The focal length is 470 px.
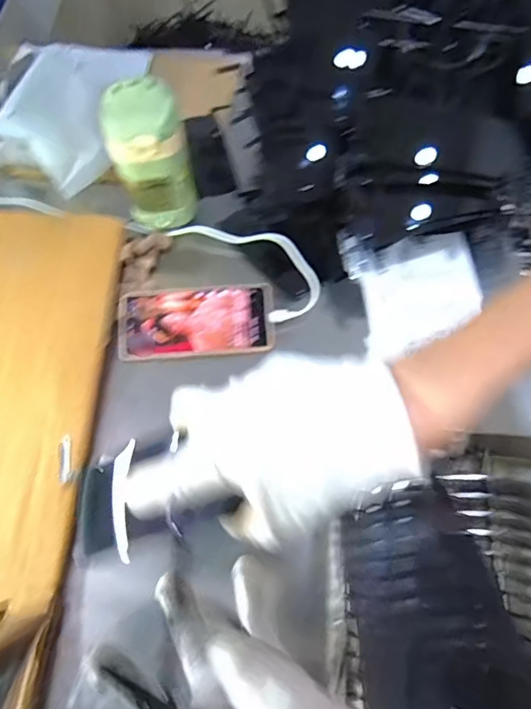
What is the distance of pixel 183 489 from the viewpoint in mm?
251

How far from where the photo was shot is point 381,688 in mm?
246

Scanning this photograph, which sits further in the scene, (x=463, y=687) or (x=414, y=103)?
(x=414, y=103)

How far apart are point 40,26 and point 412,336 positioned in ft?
5.452

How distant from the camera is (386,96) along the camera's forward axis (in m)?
0.485

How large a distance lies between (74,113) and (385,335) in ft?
1.615

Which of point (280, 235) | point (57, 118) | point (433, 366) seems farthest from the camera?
point (57, 118)

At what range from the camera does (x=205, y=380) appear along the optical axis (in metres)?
0.544

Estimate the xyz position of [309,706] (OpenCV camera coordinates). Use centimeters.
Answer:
(1.5, 11.6, 15.6)

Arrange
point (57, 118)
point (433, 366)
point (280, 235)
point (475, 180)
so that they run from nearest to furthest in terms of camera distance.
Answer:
1. point (433, 366)
2. point (475, 180)
3. point (280, 235)
4. point (57, 118)

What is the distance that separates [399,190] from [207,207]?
0.839ft

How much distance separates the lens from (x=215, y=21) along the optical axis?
1.513m

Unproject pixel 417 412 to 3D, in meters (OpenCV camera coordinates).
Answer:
(0.072, 0.028, 0.225)

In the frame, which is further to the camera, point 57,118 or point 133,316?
point 57,118

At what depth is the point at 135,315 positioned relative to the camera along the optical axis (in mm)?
519

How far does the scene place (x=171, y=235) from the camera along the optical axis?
589 millimetres

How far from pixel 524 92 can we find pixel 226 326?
448 millimetres

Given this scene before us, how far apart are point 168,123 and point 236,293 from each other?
183 mm

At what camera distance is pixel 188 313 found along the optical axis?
51.9 cm

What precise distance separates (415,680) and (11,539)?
35.1cm

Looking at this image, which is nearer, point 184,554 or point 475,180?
point 184,554

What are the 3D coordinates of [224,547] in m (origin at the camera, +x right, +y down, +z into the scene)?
(-0.023, 0.108, 0.265)

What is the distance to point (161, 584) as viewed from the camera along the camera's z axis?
0.239 meters
